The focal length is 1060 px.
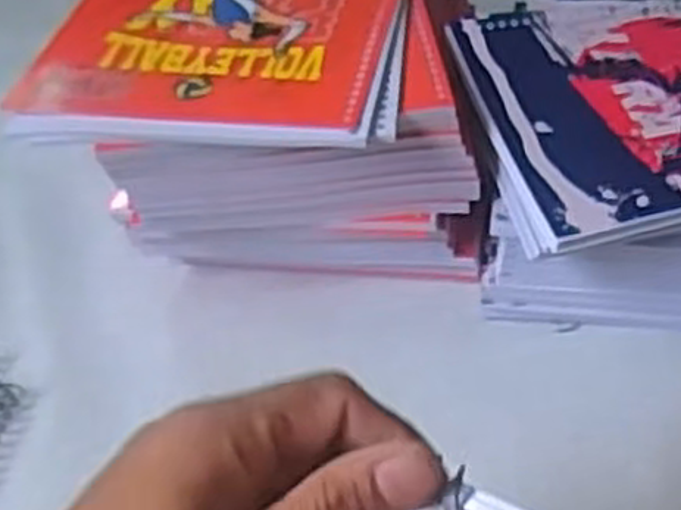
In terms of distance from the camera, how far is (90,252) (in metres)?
0.569

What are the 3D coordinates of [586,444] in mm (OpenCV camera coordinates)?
(107, 83, 450)

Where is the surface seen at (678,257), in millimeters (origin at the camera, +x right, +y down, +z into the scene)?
(157, 2, 472)

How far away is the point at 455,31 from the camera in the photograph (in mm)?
512

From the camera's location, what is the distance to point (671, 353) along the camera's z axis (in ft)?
1.589

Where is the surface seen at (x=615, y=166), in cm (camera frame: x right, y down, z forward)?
(12.1, -3.9, 45.0)

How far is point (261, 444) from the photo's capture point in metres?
0.276

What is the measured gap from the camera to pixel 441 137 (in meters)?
0.462

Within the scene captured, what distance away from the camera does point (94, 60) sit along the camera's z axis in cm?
49.6

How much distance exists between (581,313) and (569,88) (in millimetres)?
108

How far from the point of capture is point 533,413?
463 millimetres

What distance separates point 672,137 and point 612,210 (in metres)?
0.060

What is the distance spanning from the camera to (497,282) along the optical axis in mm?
497

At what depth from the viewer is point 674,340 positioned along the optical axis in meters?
0.491
